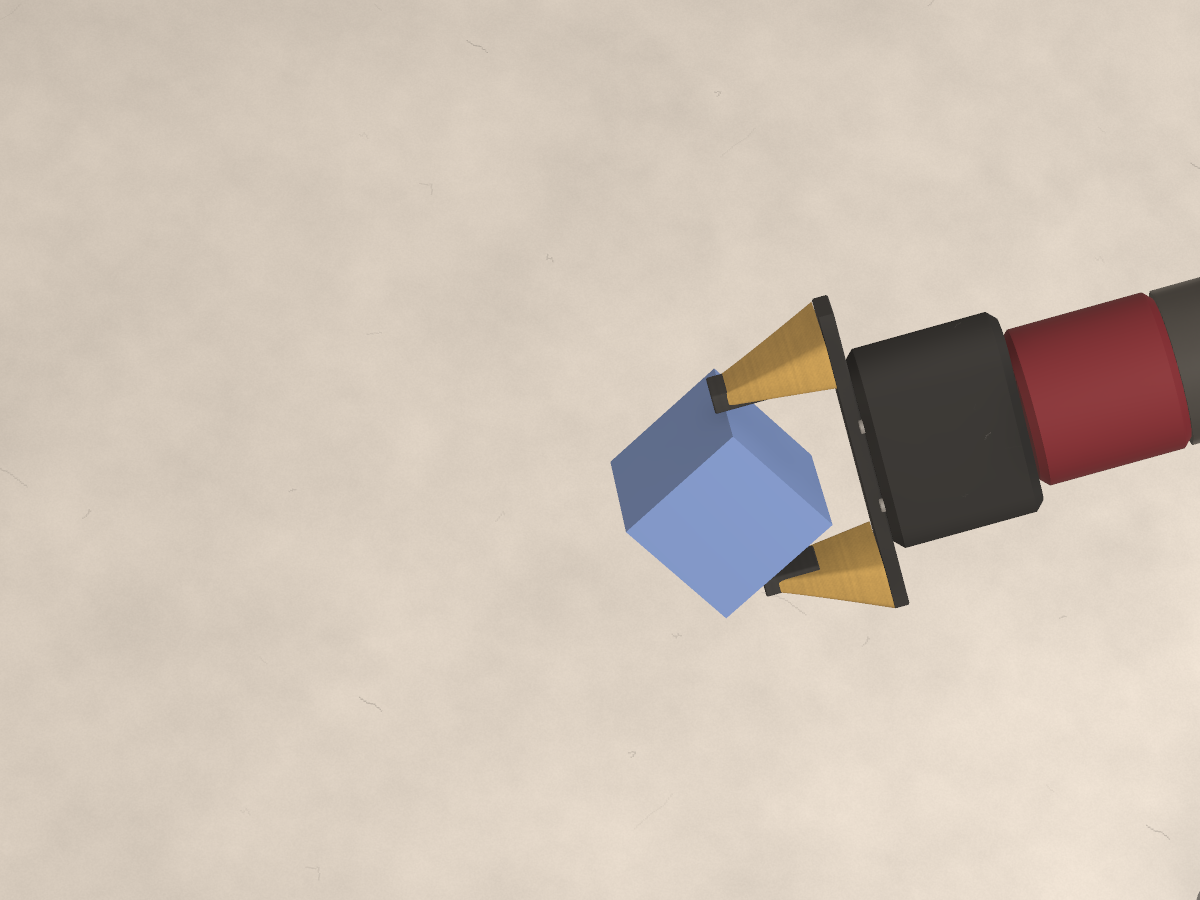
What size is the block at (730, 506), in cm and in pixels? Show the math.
Real size ≈ 7.4 cm
Opposite edges: (654, 422), (784, 566)
Apparent size = √((784 - 654)² + (566 - 422)²) = 194 px
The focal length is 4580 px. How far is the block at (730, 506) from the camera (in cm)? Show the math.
Depth = focal length · real size / apparent size = 4580 · 7.4 / 194 = 174.7 cm
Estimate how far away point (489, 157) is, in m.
1.897
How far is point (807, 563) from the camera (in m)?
1.684
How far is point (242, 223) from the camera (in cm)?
186.7
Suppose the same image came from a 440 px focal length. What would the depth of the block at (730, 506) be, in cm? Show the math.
Depth = focal length · real size / apparent size = 440 · 7.4 / 194 = 16.8 cm
